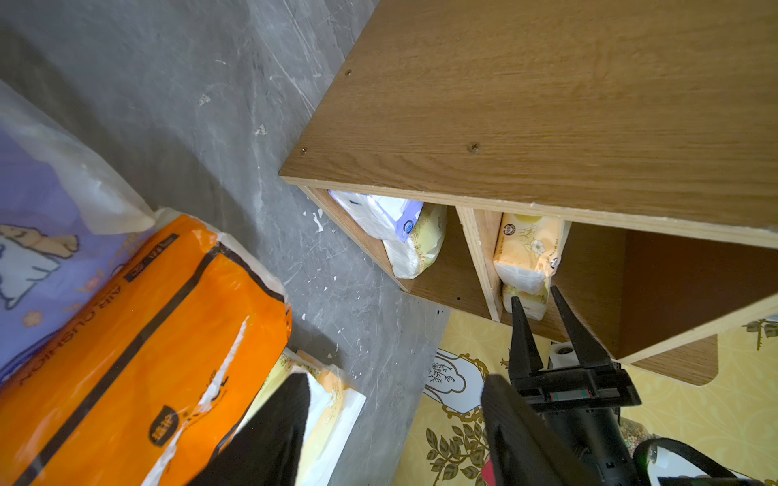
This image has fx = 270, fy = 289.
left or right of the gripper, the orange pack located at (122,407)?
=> left
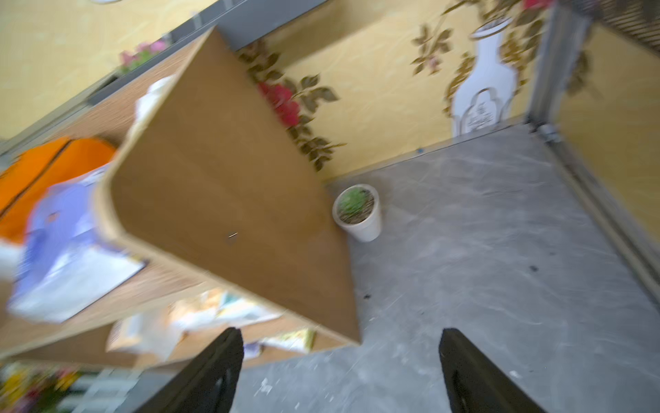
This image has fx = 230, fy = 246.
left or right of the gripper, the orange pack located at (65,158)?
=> left
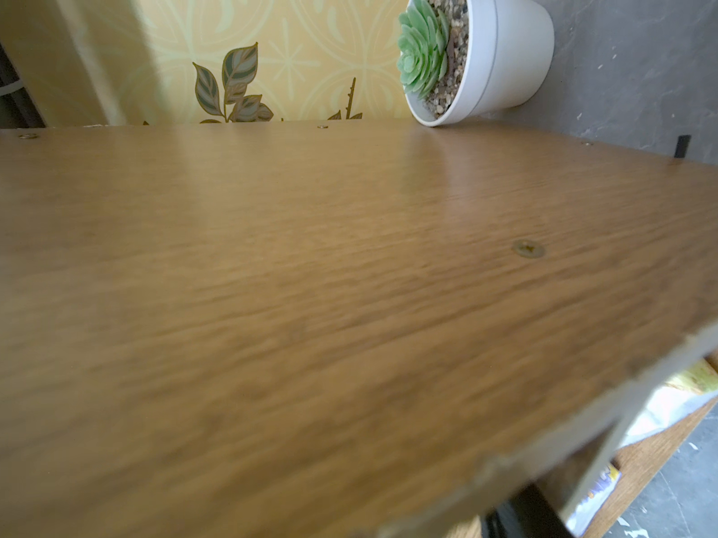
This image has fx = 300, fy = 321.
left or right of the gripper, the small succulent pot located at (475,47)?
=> right
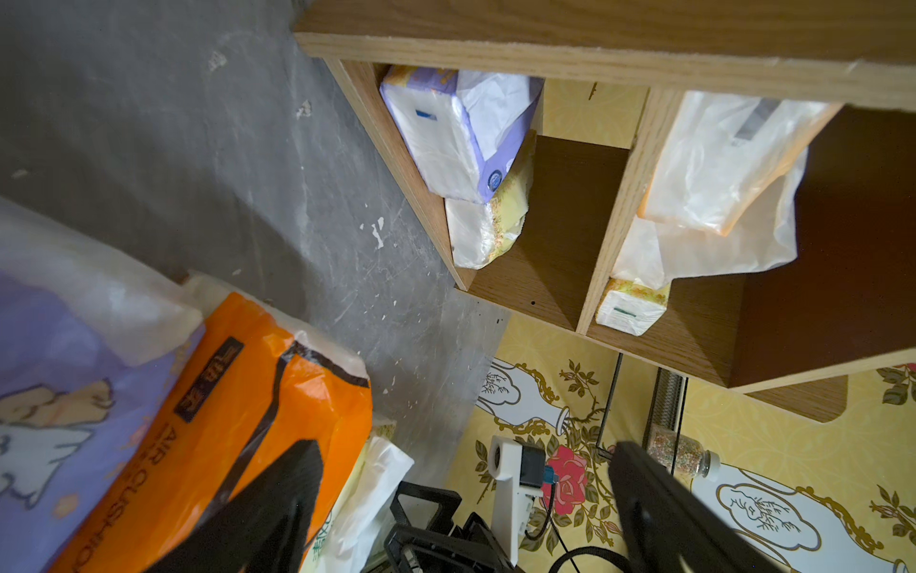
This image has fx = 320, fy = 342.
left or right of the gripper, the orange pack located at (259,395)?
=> left
